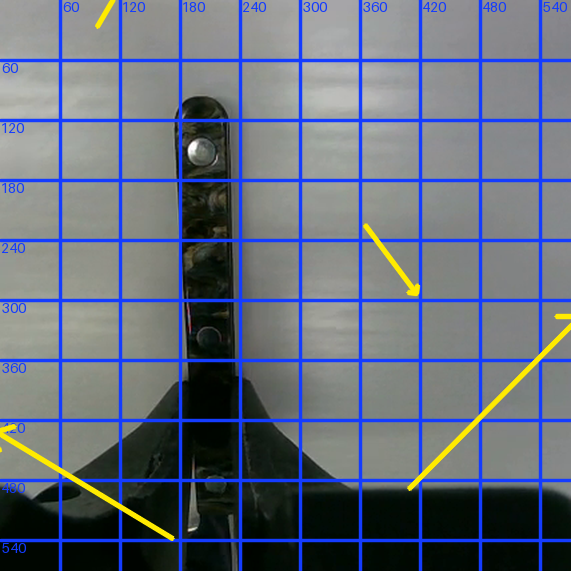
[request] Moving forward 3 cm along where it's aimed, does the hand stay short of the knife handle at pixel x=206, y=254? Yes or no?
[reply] No
